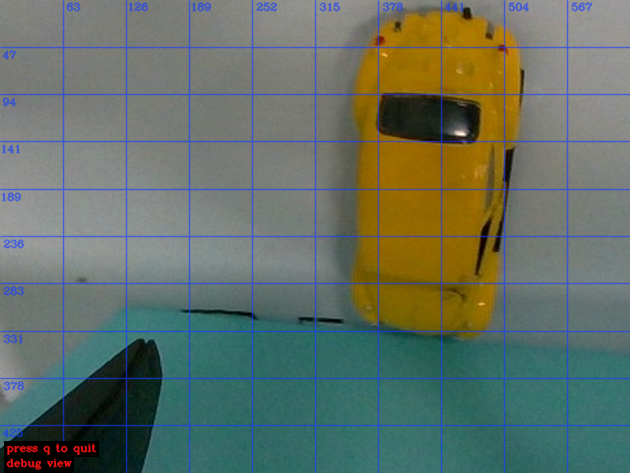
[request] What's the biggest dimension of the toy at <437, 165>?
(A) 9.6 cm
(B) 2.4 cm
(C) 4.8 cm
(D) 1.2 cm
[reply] A
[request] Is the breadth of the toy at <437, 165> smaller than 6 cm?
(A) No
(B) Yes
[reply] B
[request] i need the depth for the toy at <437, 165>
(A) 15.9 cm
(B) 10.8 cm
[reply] A
